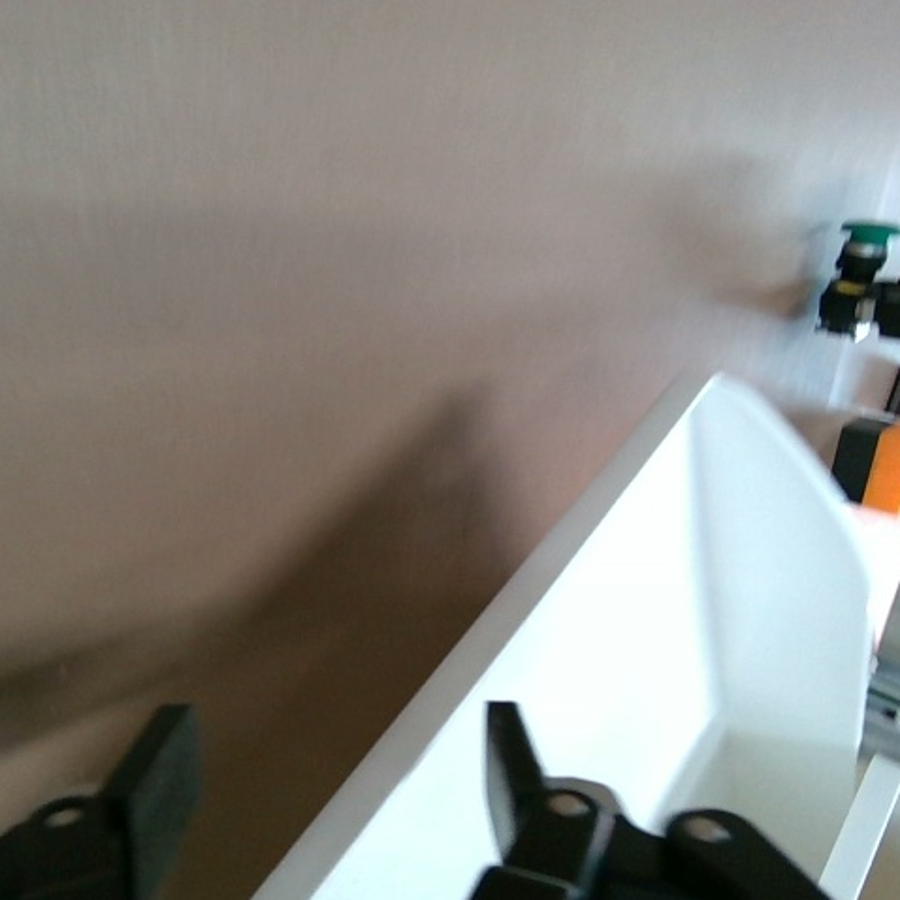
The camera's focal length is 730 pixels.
Aligning with the drawer @ x=722, y=565. Lateral correction? Vertical correction? Answer in centimeters. Roughly is fine. Answer: 15 cm to the right / 1 cm up
Tell me how much farther the gripper must advance to line up with the drawer @ x=722, y=565. Answer in centimeters. Roughly is fine. Answer: 14 cm
